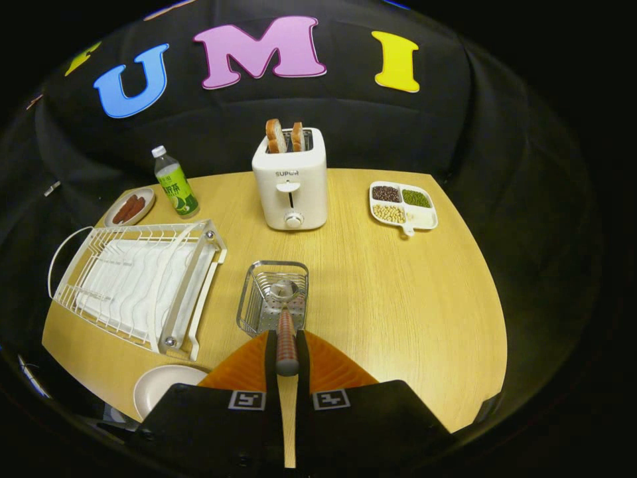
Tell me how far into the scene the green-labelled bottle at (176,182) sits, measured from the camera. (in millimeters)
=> Its depth is about 375 millimetres.
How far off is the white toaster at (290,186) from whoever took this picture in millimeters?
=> The white toaster at (290,186) sits about 317 millimetres away.
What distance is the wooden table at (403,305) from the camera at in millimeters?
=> Roughly 297 millimetres.
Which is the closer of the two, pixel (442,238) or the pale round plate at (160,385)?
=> Going with the pale round plate at (160,385).
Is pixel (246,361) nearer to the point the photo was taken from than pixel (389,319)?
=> yes
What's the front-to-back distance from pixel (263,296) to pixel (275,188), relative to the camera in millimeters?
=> Pixel (275,188) is farther by 44 millimetres.
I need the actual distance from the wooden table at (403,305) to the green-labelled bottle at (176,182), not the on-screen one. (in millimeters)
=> That's roughly 502 millimetres.
